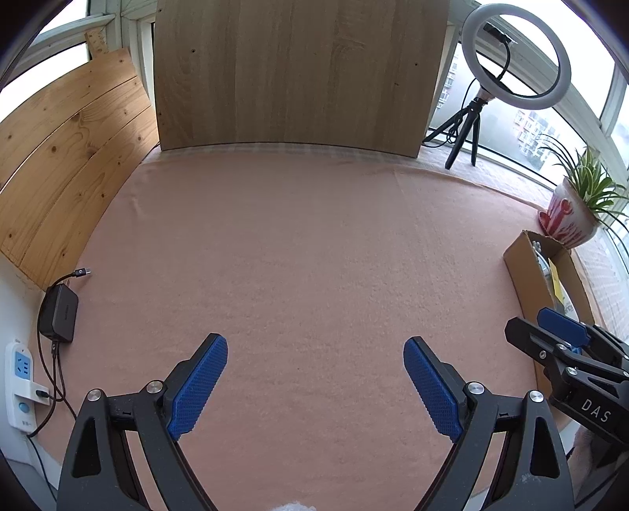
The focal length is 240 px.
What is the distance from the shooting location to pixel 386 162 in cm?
41.5

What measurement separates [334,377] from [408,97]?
0.476 metres

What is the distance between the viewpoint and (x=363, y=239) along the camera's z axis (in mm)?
296

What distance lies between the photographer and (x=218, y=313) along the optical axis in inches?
8.78

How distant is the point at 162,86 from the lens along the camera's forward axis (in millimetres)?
291

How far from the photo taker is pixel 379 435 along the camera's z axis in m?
0.173

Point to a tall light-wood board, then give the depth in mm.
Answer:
(295, 71), 316 mm

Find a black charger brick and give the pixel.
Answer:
(60,313)

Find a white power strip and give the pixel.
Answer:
[20, 383]

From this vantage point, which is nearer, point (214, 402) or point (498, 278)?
point (214, 402)

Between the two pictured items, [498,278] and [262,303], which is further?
[498,278]

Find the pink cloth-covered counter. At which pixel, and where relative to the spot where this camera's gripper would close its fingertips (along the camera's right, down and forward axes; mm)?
[315, 256], offset (0, -49, 143)

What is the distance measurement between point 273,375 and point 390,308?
0.137 metres

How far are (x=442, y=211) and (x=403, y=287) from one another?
181mm

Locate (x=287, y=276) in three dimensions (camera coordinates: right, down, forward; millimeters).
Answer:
(-29, 8, 255)

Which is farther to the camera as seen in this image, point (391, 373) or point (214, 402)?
point (391, 373)

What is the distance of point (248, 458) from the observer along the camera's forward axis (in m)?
0.152

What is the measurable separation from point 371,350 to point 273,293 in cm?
11.2

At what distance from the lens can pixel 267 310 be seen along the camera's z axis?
0.232m

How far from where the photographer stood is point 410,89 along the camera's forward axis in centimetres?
33.8

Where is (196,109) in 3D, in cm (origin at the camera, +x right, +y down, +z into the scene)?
(-22.4, -30.0, 34.2)
